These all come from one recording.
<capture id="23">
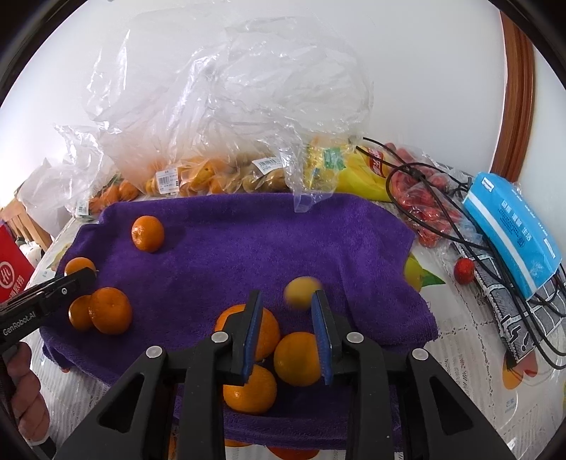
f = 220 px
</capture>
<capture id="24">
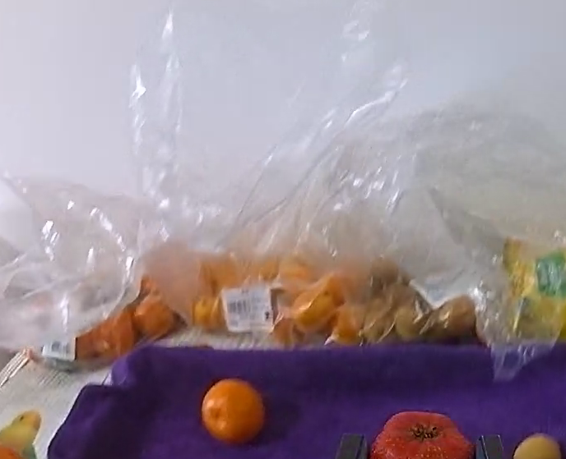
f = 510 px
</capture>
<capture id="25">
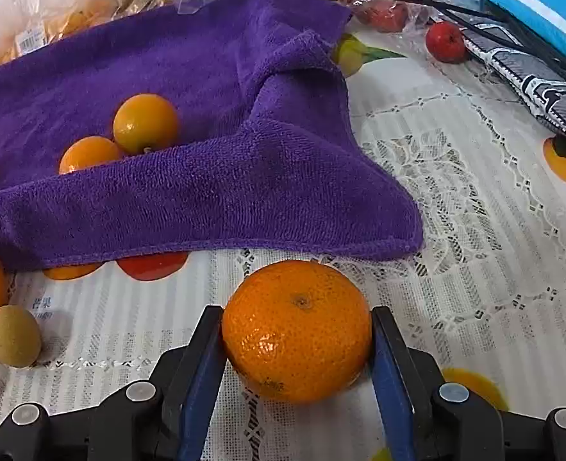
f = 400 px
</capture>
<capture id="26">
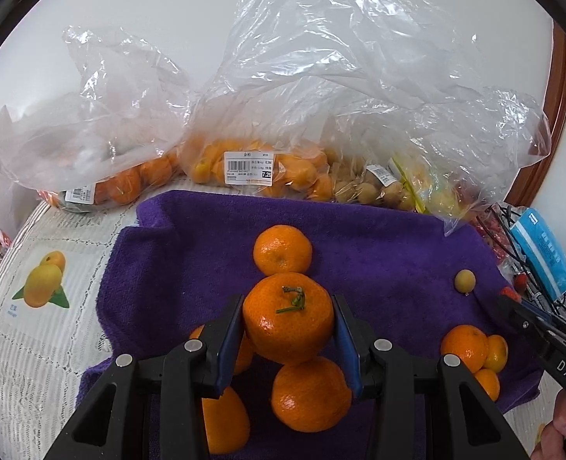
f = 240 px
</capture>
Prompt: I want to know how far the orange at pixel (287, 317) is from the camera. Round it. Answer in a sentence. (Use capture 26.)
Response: It's about 9 cm away.

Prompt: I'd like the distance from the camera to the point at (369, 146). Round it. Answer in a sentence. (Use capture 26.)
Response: The point at (369, 146) sits about 24 cm away.

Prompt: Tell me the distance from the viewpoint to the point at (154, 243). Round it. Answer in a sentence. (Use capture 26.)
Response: It's 15 cm away.

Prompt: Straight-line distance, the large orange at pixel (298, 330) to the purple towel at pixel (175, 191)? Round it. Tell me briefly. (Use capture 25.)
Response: Approximately 7 cm.

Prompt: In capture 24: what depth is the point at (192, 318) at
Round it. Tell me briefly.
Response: Approximately 45 cm.

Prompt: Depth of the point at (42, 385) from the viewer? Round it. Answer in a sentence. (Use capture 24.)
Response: That's 44 cm.

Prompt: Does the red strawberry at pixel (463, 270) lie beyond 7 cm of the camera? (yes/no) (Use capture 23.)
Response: yes

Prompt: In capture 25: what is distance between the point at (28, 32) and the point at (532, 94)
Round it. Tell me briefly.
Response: Just about 46 cm.

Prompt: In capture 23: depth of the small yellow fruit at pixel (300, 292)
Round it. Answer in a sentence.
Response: It's about 16 cm away.

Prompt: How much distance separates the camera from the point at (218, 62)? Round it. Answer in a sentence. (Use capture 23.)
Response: That's 14 cm.

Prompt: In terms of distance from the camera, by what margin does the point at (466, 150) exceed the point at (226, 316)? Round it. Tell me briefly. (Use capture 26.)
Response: 5 cm farther.

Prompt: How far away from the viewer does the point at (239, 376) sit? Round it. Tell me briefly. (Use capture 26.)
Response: 12 cm or so.

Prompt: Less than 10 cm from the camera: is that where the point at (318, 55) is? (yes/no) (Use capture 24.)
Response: no

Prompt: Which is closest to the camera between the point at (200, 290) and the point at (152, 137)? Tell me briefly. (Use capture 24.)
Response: The point at (152, 137), it seems.

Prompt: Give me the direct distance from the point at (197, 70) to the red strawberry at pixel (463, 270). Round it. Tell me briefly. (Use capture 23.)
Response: 32 cm

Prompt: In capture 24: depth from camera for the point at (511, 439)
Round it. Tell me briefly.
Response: Roughly 25 cm from the viewpoint.

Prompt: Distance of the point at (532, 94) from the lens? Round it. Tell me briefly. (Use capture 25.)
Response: Around 17 cm.

